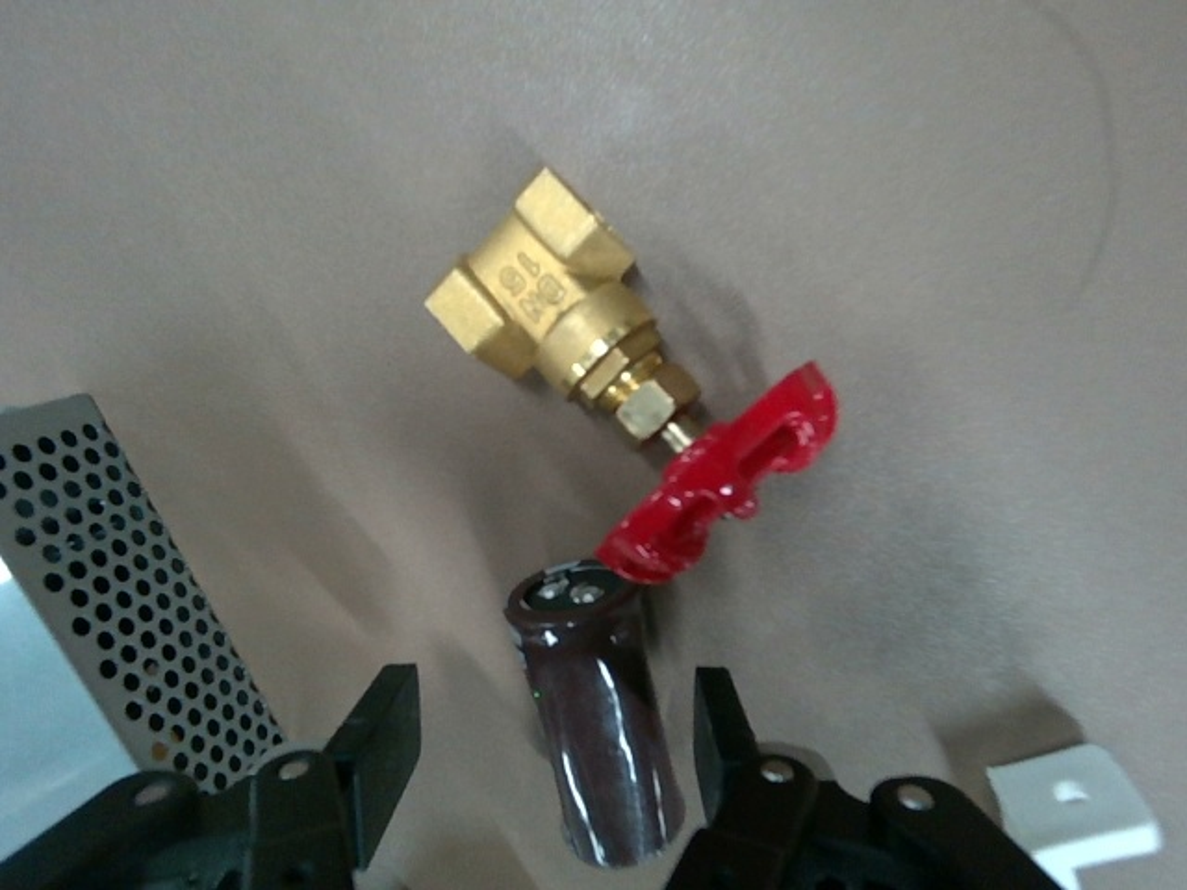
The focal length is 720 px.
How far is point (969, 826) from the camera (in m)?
0.099
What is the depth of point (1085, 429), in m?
0.149
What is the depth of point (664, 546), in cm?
11.6
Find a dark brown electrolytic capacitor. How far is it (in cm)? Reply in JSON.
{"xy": [575, 616], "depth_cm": 14.2}
